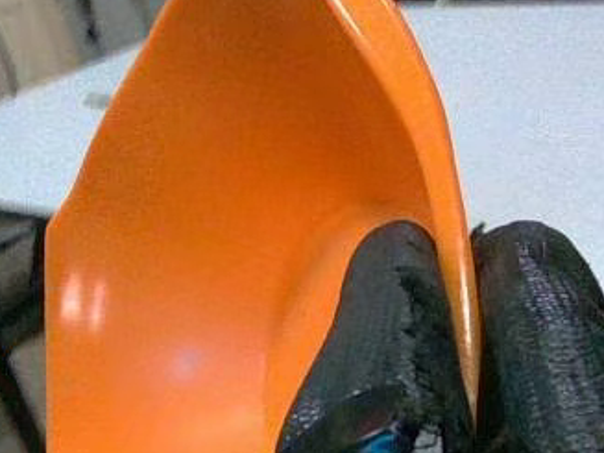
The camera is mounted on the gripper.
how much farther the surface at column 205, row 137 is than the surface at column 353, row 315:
0.11 metres
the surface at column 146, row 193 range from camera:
0.20 metres
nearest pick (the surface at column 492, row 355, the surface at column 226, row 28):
the surface at column 492, row 355
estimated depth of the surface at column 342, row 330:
0.07 metres
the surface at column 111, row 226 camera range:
0.21 metres
